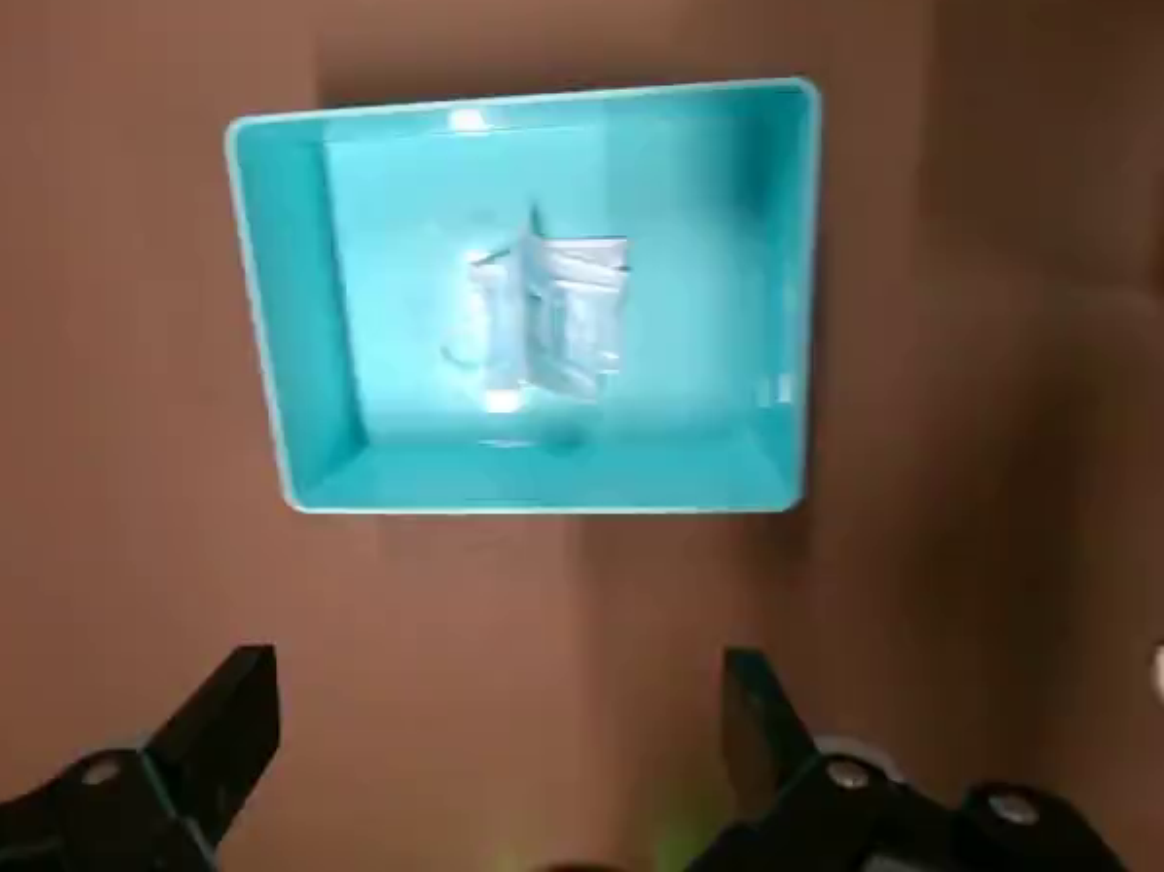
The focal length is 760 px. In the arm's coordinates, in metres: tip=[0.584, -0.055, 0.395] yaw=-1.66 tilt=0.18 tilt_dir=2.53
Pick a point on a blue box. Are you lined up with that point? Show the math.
Blue box: at (366, 205)
Spot straight below the gripper: (592, 331)
Error right in the picture ≈ -0.156 m
Error up in the picture ≈ 0.086 m
Picture right, in the arm's axes = (cos(yaw), sin(yaw)) = (cos(-1.66), sin(-1.66)) = (-0.089, -0.996)
Picture up, in the arm's axes = (-sin(yaw), cos(yaw)) = (0.996, -0.089)
Move = error right × picture right + error up × picture up = -0.156 × (-0.089, -0.996) + 0.086 × (0.996, -0.089) = (0.100, 0.148) m
Target = tip + move = (0.584, -0.055) + (0.100, 0.148) = (0.684, 0.093) m
Length of the move = √(0.100² + 0.148²) = 0.179 m
Lined up (within 0.02 m)? 0.179 ≥ 0.02, so no
